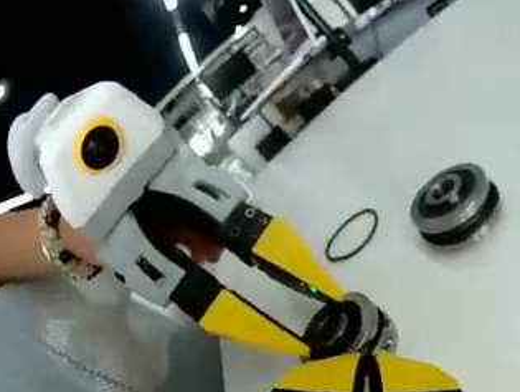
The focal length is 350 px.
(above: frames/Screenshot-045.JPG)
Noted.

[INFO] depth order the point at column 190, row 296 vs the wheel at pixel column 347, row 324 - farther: The point at column 190, row 296.
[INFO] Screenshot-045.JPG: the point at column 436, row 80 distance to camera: 32.7 cm.
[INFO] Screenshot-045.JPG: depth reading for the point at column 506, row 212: 12.7 cm.
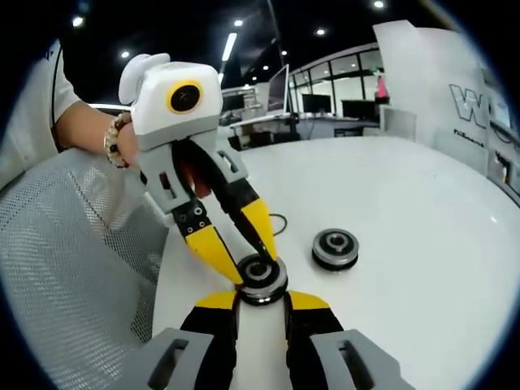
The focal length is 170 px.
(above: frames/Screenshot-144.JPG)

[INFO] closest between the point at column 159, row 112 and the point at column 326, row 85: The point at column 159, row 112.
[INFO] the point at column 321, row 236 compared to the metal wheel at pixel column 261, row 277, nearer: The metal wheel at pixel column 261, row 277.
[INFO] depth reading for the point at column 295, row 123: 80.6 cm.
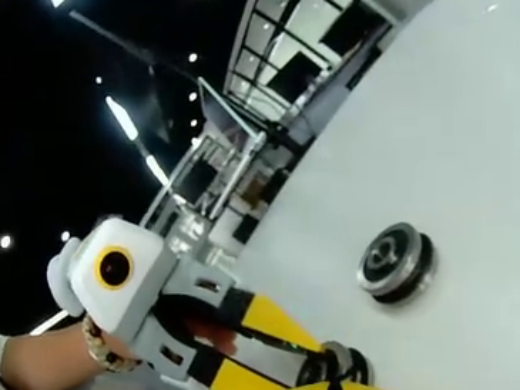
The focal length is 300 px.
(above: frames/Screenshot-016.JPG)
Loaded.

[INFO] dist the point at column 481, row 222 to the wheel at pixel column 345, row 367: 9.6 cm.
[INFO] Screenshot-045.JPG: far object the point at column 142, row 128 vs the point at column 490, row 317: The point at column 142, row 128.
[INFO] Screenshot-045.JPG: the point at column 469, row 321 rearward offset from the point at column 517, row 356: 2.6 cm.
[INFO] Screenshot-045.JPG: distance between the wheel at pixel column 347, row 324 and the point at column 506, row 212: 8.7 cm.
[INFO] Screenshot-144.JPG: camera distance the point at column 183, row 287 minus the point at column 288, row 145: -47.2 cm.
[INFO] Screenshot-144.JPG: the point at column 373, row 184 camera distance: 26.0 cm.
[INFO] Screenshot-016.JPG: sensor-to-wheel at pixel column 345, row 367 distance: 11.6 cm.
